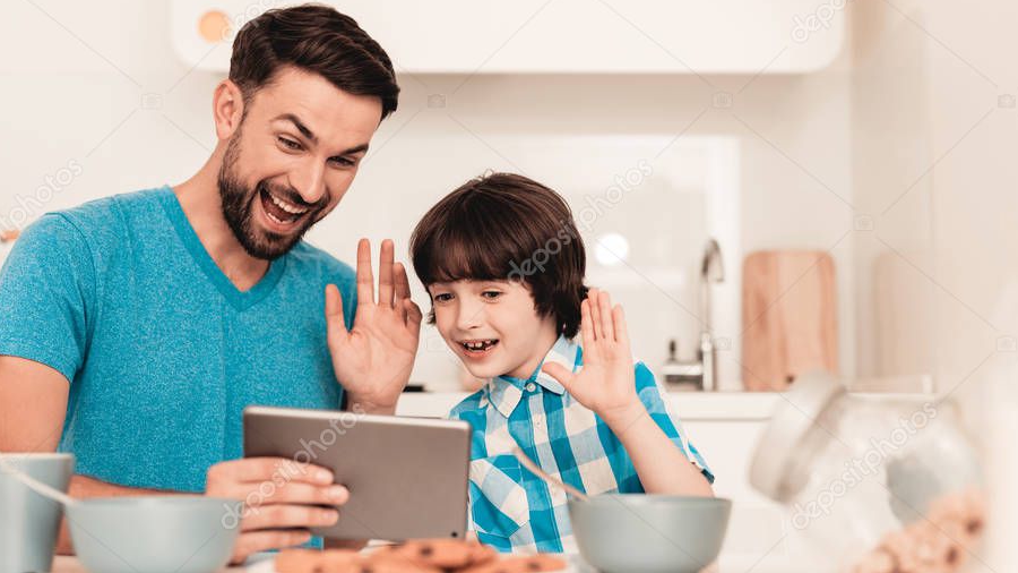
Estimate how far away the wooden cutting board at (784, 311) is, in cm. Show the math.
Edge pixels: (779, 249), (779, 391)
True span ≈ 35.8 cm
Span in pixels = 391 - 249 = 142 px
Focal length ≈ 1090 px
Depth = focal length × true span / span in pixels = 1090 × 35.8 / 142 = 274.8 cm
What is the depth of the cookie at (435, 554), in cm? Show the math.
Edge pixels: (374, 554), (498, 554)
True span ≈ 8.9 cm
Span in pixels = 498 - 374 = 124 px
Depth = focal length × true span / span in pixels = 1090 × 8.9 / 124 = 78.2 cm
